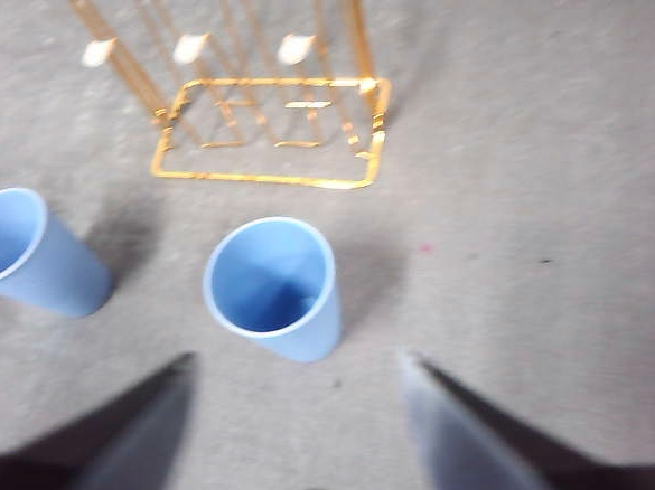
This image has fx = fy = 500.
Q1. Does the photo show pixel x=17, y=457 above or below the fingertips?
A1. below

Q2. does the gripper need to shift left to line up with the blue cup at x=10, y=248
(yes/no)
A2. yes

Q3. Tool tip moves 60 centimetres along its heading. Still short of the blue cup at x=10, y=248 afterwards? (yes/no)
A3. no

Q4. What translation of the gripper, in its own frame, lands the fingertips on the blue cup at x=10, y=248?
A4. 25.2 centimetres left, 6.9 centimetres down and 29.1 centimetres forward

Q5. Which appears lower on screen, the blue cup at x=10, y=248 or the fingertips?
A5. the fingertips

